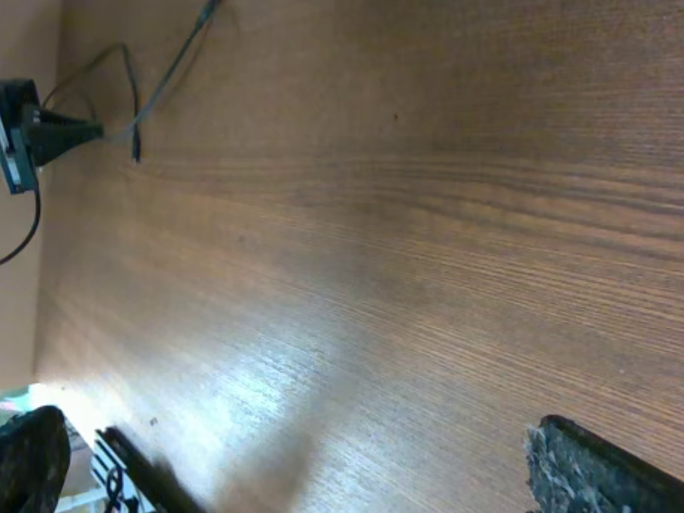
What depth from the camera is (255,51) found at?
0.417 meters

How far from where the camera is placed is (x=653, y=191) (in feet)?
0.728

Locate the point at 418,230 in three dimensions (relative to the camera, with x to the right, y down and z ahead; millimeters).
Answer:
(46, -16, 302)

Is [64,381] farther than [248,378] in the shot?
Yes

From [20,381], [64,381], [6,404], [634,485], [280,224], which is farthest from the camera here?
[6,404]

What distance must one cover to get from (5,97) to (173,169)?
167mm

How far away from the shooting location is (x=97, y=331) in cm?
63.7

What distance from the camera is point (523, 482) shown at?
0.837 ft

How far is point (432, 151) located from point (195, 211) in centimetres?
26.9

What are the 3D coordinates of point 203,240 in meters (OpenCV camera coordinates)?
(-0.136, -0.015, 0.465)

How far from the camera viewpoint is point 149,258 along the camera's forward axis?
54.0 cm

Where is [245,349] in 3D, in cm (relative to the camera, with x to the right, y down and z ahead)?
(-8.5, 8.1, 41.5)

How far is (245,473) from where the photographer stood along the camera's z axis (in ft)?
1.349

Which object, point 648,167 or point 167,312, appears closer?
point 648,167

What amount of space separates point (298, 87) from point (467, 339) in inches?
9.06

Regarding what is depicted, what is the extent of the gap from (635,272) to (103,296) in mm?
608

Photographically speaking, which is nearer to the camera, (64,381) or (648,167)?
(648,167)

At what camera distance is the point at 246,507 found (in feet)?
1.339

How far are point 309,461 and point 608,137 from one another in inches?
11.22

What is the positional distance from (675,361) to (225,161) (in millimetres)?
362

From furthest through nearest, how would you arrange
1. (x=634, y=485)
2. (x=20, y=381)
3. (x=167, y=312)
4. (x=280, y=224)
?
1. (x=20, y=381)
2. (x=167, y=312)
3. (x=280, y=224)
4. (x=634, y=485)

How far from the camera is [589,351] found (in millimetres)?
237

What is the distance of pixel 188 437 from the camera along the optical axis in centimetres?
47.3
